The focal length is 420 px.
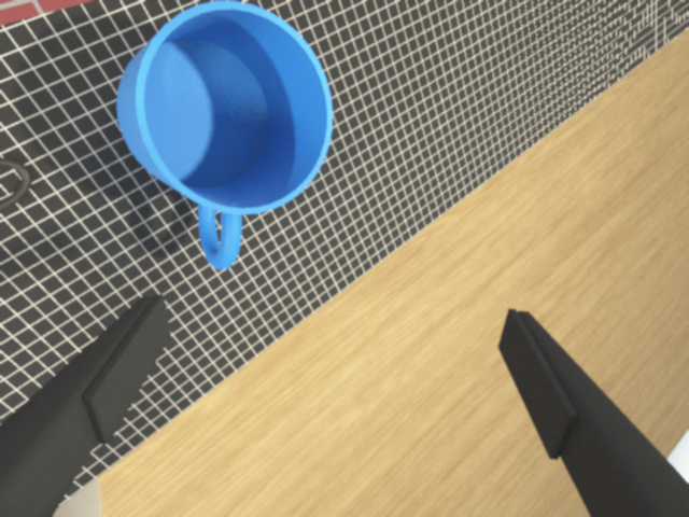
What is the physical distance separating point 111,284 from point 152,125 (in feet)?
0.319

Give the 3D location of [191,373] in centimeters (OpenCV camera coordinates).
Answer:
(-10.7, 8.0, 29.5)

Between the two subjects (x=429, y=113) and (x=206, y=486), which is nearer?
(x=429, y=113)

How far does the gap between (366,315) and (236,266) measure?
3.777ft

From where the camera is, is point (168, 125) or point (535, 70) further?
point (535, 70)

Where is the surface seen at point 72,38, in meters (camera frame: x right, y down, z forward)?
(-0.138, -0.111, 0.213)

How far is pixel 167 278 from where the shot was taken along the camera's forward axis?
10.60 inches

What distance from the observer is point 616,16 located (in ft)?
1.460

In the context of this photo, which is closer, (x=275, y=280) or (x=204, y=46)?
(x=204, y=46)

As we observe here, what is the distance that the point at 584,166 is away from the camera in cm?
187.4

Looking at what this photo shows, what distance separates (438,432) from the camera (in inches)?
71.45

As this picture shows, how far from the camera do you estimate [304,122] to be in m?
0.232

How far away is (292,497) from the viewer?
4.775 feet

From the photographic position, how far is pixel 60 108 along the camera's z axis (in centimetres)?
21.8

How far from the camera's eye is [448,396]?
178.5 centimetres

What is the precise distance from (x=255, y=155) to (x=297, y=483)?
1450 millimetres

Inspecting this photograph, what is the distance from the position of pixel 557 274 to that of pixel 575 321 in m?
0.393
